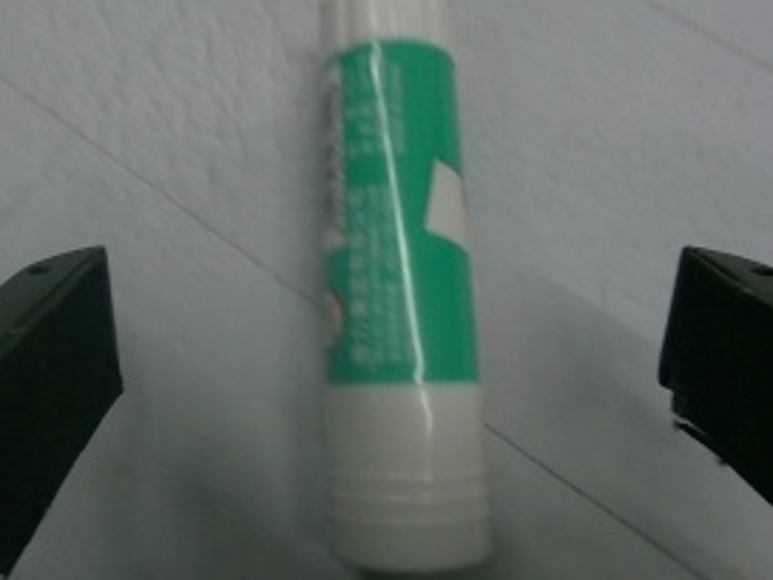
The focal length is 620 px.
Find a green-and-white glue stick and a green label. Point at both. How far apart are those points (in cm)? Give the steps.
Green-and-white glue stick: pixel (410, 524), depth ≈ 9.2 cm
Green label: pixel (396, 260), depth ≈ 9.6 cm
Offset across the image ≈ 3.9 cm
Depth offset = 9.6 − 9.2 = 0.4 cm
Total distance = √(offset across the image² + depth offset²) = √(3.9² + 0.4²) = 3.9 cm
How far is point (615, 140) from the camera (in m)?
0.125
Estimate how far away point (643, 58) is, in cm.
12.9
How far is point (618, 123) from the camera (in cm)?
12.6
